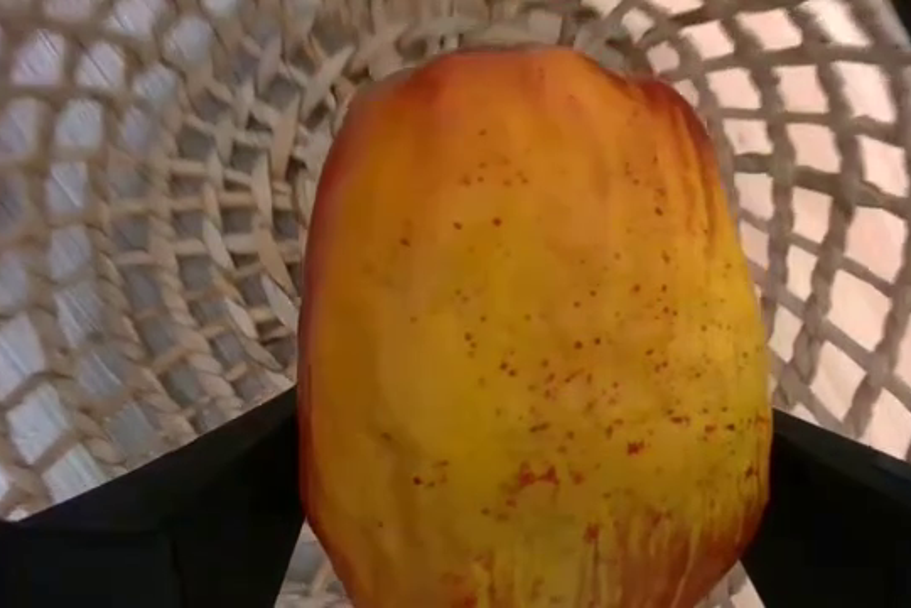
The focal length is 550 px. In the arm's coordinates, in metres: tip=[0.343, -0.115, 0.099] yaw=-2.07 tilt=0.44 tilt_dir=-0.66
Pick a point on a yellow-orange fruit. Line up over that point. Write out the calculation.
Yellow-orange fruit: at (532, 321)
Spot straight below the gripper: (514, 400)
Offset right in the picture: about -0.005 m (as if seen from straight overhead; perspective puts the point's pixel right of the landing spot)
Offset up in the picture: about 0.013 m
Picture right, in the arm's axes = (cos(yaw), sin(yaw)) = (cos(-2.07), sin(-2.07)) = (-0.479, -0.878)
Picture up, in the arm's axes = (-sin(yaw), cos(yaw)) = (0.878, -0.479)
Move = offset right * picture right + offset up * picture up = -0.005 * (-0.479, -0.878) + 0.013 * (0.878, -0.479) = (0.014, -0.002) m
New position = tip + move = (0.343, -0.115) + (0.014, -0.002) = (0.357, -0.117) m
Length of the move = sqrt(0.014^2 + (-0.002)^2) = 0.014 m
Lined up already (within 0.02 m)? 0.014 < 0.02, so yes
